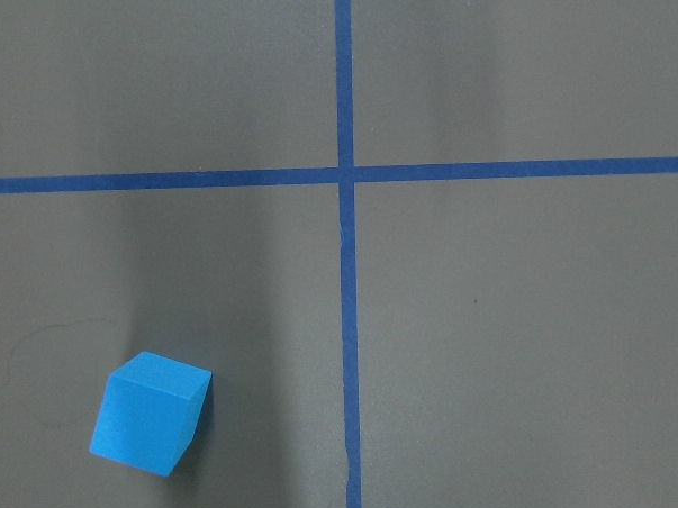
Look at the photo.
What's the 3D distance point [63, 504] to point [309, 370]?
Roughly 19.7 centimeters
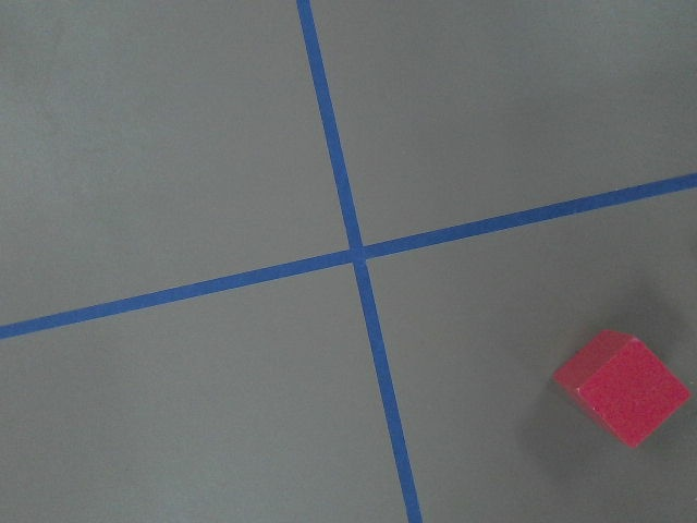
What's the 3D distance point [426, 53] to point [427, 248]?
Roughly 14.3 centimeters
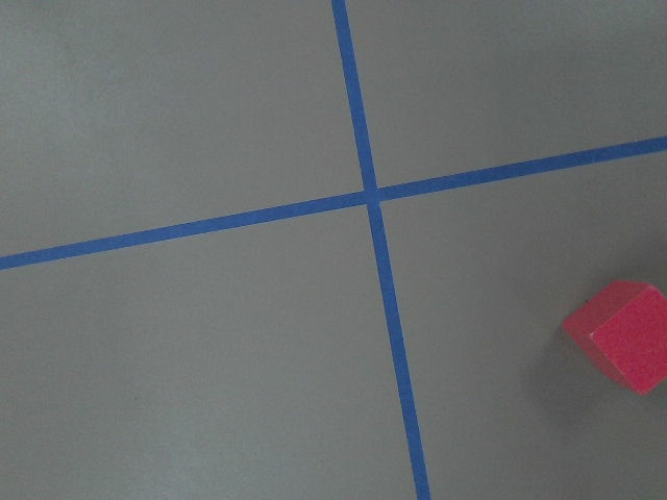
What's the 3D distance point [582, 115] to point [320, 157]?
Roughly 18.8 centimeters
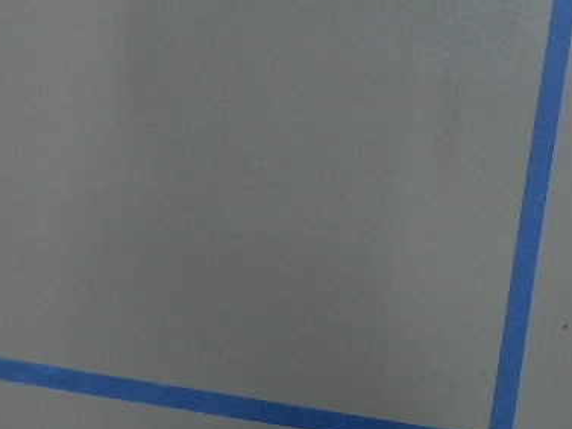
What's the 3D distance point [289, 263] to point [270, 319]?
Roughly 2.6 centimeters
